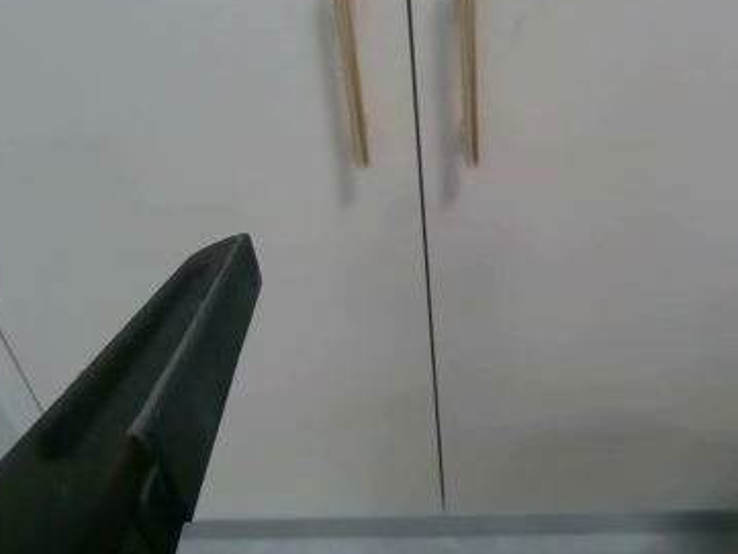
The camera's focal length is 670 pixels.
**Question:** How far does the camera sit from the cabinet doors @ (624, 211)?
**Answer:** 48.7 cm

**Question:** Report the point-to-point distance between the spot at pixel (587, 246) and the spot at pixel (679, 27).
**Answer:** 17.5 cm

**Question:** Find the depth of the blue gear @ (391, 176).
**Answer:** I don't see any blue gear in this image.

**Question:** how about the spot at pixel (698, 76), is it farther than 26 cm from the camera
Reply YES or NO.
**Answer:** YES

